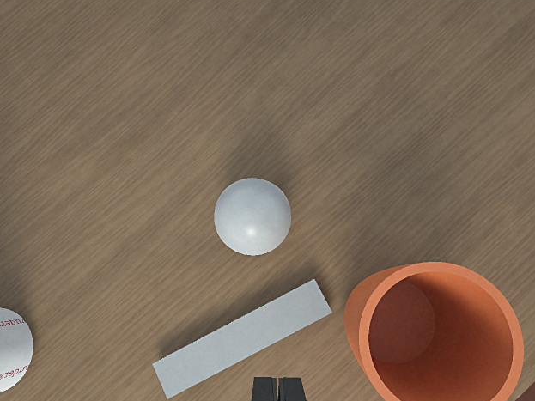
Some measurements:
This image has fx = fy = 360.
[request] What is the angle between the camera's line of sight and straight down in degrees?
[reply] about 13°
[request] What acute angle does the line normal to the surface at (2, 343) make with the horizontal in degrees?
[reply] about 0°
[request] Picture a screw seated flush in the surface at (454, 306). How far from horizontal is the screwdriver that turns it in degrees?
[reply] about 3°
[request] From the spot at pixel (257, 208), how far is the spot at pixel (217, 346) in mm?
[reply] about 110 millimetres
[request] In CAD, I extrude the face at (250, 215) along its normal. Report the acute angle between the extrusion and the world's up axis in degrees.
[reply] about 8°
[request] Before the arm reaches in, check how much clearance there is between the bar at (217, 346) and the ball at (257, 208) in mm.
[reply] about 34 millimetres
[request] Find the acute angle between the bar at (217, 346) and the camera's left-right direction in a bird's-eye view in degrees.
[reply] about 27°
